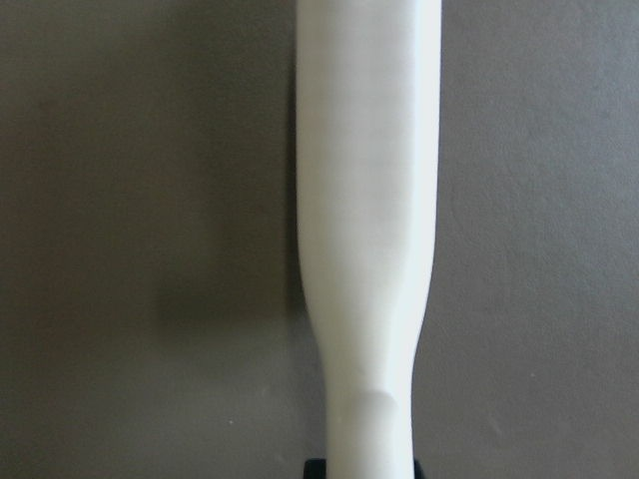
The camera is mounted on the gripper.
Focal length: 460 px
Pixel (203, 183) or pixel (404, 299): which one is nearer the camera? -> Between pixel (203, 183) and pixel (404, 299), the one that comes first in depth is pixel (404, 299).
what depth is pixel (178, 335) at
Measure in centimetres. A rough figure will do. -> Pixel (178, 335) has a depth from the camera of 19cm.
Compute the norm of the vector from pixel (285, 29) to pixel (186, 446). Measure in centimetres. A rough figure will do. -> Measured in 3D, the distance from pixel (285, 29) to pixel (186, 446) is 18cm.
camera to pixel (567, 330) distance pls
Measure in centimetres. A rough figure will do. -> From where the picture was taken, pixel (567, 330) is about 19cm away.
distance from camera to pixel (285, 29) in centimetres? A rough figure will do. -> From the viewpoint of this photo, pixel (285, 29) is 19cm away.
